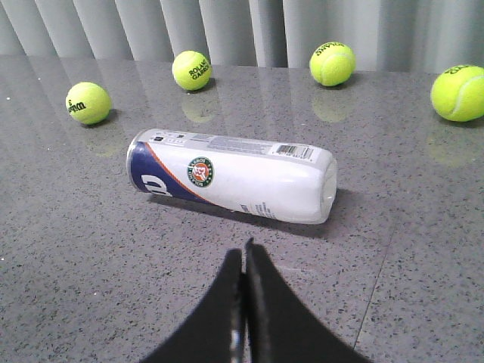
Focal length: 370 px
What's the span of the tennis can at pixel column 283, row 181 along its longest direction?
A. 6.1 cm
B. 20.7 cm
C. 13.8 cm
D. 9.2 cm
-> B
Teleop here, how wide is the tennis can at pixel column 283, row 181 so I can set the jaws?
A. 4.4 cm
B. 6.7 cm
-> B
How far from the camera would you say the Wilson tennis ball at pixel column 88, row 101 is?
A. 95.1 cm
B. 35.2 cm
C. 156.5 cm
D. 57.8 cm
-> D
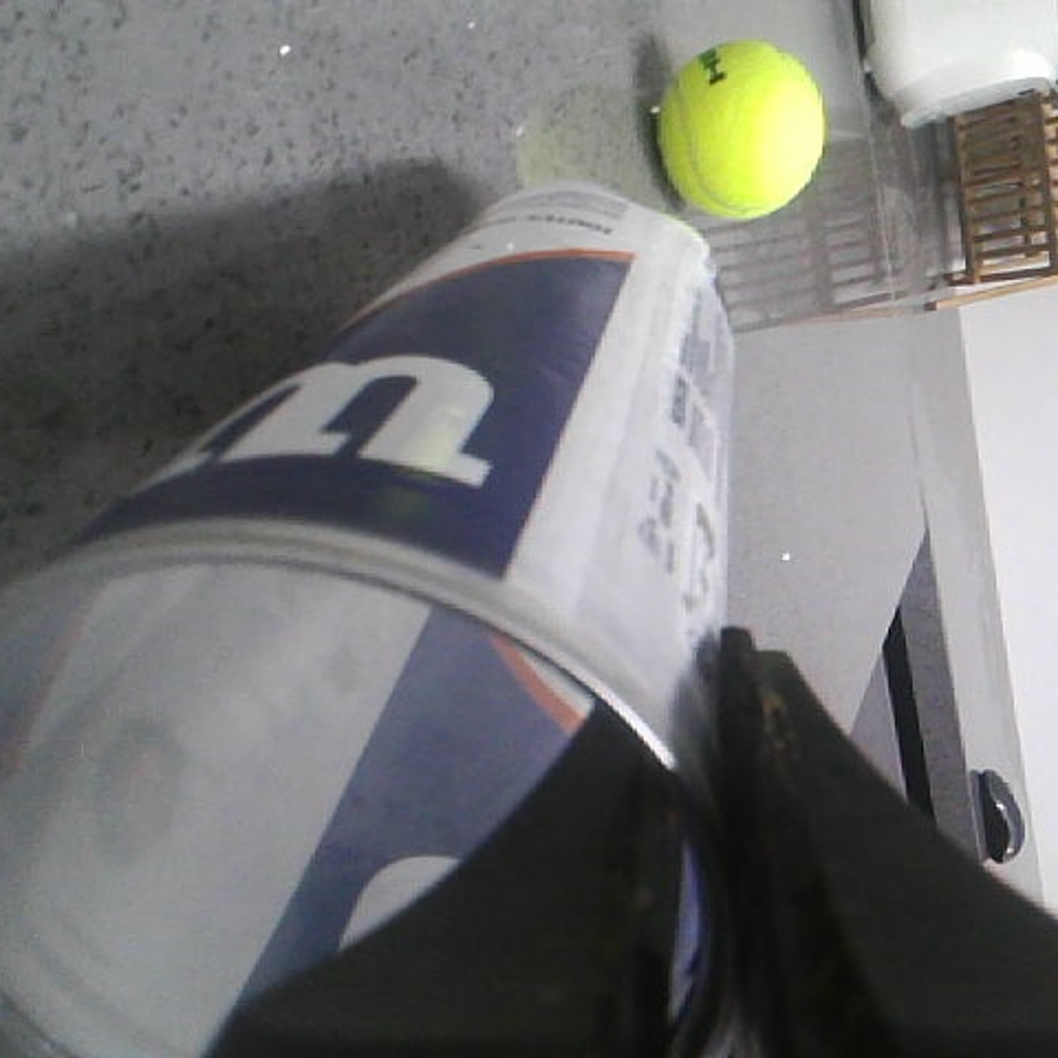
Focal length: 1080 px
Teleop here, how wide is the tennis ball at pixel column 743, row 109 so I can set the jaws?
A. 11.6 cm
B. 5.9 cm
-> B
How far from the camera would you say the tennis ball at pixel column 743, row 109 is?
A. 106.2 cm
B. 37.5 cm
C. 63.1 cm
D. 22.3 cm
-> B
